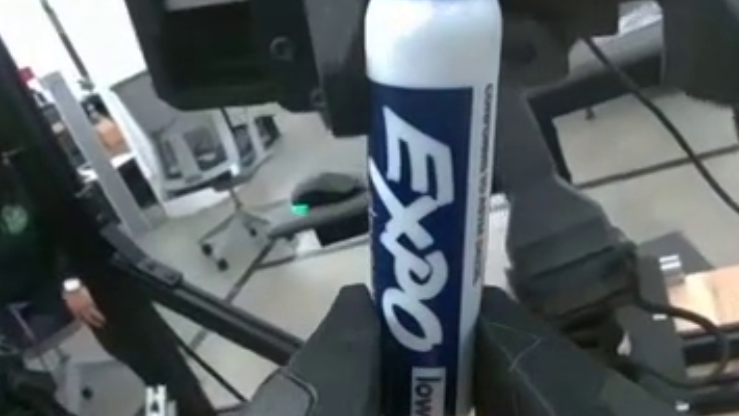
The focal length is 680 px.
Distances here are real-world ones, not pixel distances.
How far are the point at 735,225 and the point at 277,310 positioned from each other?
1745 mm

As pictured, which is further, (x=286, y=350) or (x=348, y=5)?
(x=286, y=350)

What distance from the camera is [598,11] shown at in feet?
0.52

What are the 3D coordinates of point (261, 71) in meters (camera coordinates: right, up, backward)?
(-0.028, 0.035, -0.171)

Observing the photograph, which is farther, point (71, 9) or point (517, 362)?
point (71, 9)

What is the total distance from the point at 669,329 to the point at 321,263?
2.68 meters

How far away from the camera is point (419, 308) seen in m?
0.09

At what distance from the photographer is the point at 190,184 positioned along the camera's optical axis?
347.7cm

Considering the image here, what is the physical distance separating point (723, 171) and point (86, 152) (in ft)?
11.32

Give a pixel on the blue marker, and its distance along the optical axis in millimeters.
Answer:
[423,192], 81 millimeters

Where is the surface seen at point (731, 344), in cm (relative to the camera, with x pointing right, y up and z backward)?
(26.9, -10.1, -50.5)

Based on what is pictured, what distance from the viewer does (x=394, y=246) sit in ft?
0.28

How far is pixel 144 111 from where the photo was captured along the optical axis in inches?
132.15

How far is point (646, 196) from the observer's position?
2.50 meters

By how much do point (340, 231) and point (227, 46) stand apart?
2.661ft

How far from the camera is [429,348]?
0.09 metres

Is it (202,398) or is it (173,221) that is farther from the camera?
(173,221)

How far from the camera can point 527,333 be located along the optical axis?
0.09 metres
